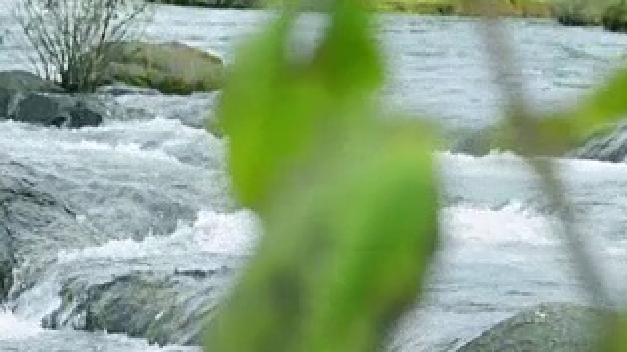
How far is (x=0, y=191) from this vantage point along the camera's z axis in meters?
21.0

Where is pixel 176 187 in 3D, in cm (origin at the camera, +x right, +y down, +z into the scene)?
(-77, 7, 2186)

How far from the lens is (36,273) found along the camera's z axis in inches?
769

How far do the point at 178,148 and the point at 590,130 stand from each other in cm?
2405

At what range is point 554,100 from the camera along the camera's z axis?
615 millimetres

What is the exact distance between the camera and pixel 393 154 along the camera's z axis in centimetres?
55

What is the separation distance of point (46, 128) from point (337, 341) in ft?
87.6

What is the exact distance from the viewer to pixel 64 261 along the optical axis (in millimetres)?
19663

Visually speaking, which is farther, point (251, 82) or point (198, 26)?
point (198, 26)

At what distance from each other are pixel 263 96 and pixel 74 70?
95.2ft

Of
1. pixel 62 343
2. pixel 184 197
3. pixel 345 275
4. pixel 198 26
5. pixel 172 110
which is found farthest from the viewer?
pixel 198 26

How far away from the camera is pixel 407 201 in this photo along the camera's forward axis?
0.54 m

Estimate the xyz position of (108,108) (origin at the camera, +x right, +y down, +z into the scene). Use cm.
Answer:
(-148, -49, 2810)

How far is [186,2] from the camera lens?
47.3 metres

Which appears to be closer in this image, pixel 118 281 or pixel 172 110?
pixel 118 281

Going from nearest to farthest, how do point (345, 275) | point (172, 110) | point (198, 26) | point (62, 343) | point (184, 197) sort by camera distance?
1. point (345, 275)
2. point (62, 343)
3. point (184, 197)
4. point (172, 110)
5. point (198, 26)

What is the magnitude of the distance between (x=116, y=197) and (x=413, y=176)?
68.3 ft

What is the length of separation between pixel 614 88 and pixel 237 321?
2.6 inches

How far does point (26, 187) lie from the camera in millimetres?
21229

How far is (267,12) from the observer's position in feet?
1.98

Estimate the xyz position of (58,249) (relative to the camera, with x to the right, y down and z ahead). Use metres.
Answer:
(-1.33, 0.38, 20.29)

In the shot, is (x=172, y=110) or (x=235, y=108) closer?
(x=235, y=108)

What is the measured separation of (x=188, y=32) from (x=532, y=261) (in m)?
21.6
